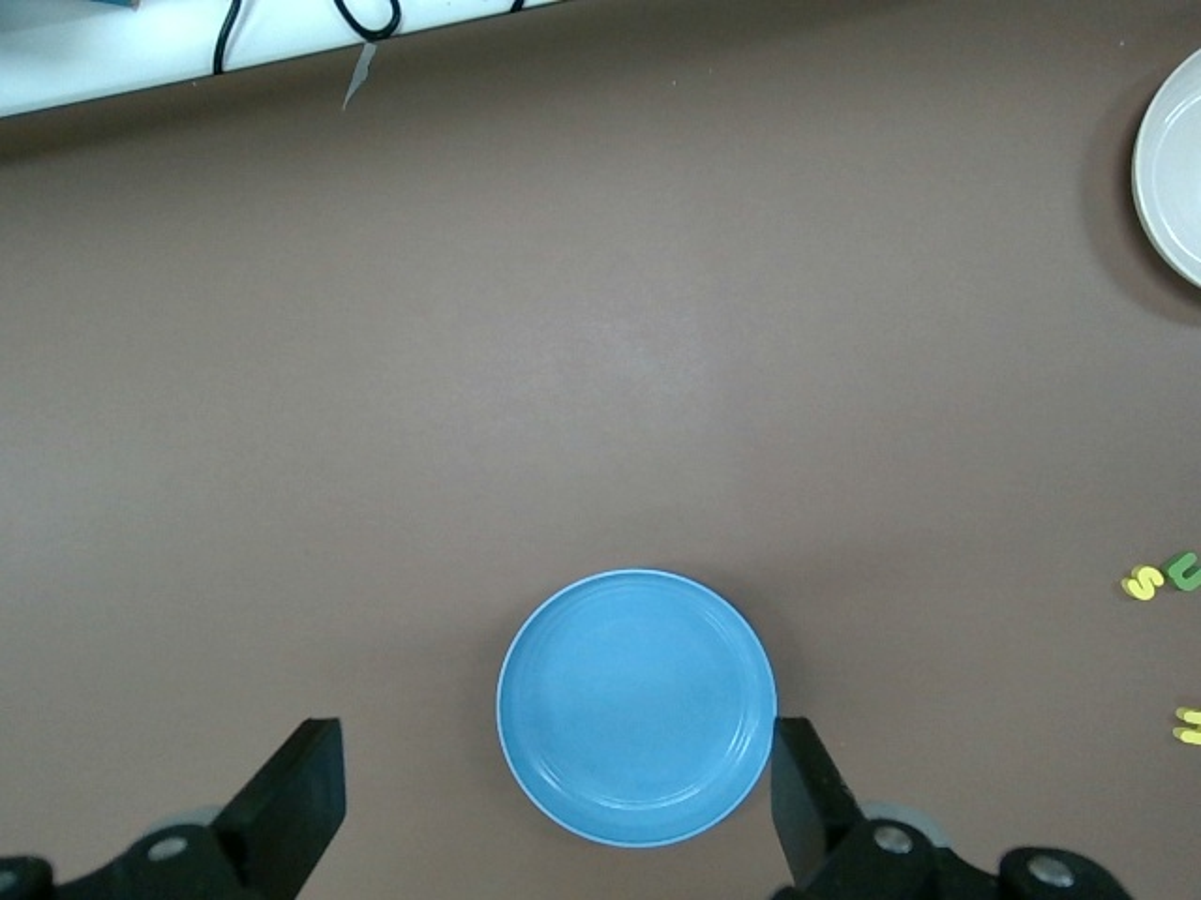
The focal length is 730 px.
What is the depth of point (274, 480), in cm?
54.2
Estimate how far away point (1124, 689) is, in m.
0.526
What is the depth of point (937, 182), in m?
0.528
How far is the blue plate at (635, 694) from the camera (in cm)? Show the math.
Actual size ~ 19.7 cm
Edge pixels: (498, 708), (775, 708)
Size in pixels = 775 - 498 = 277 px
Depth = focal length * actual size / size in pixels = 730 * 19.7 / 277 = 51.9 cm
